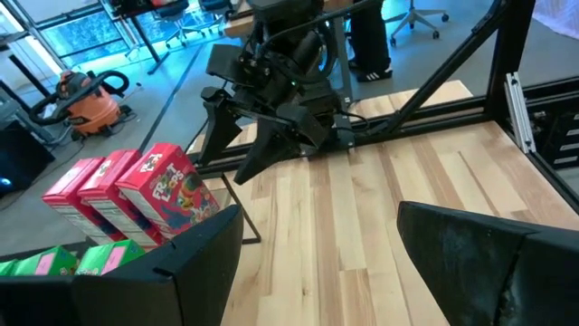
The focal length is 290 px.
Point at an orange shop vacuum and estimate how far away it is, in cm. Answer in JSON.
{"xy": [87, 107], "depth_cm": 297.6}
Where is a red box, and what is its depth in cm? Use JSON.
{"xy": [99, 191], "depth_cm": 32.1}
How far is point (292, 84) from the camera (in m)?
0.350
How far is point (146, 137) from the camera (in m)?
2.765
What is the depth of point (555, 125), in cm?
63.5
